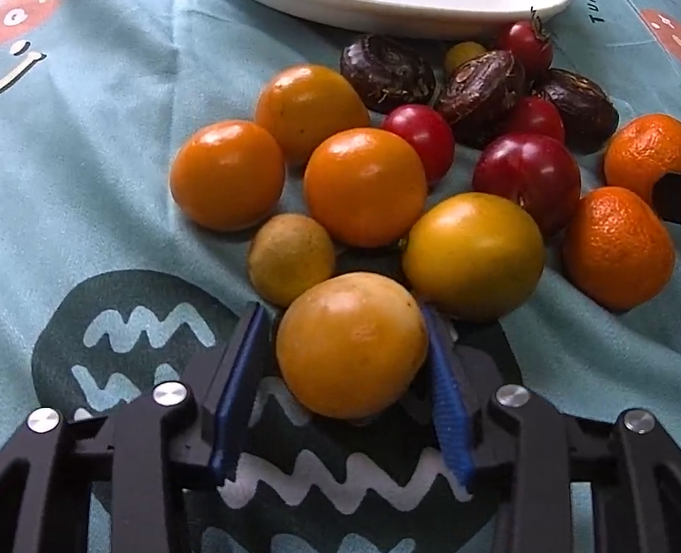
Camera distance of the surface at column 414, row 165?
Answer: 0.130 m
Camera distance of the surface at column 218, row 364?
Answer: 0.094 m
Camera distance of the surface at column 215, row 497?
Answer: 0.104 m
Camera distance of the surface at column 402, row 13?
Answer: 0.164 m
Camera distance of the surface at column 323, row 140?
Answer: 0.144 m
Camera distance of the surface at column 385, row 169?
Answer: 0.125 m
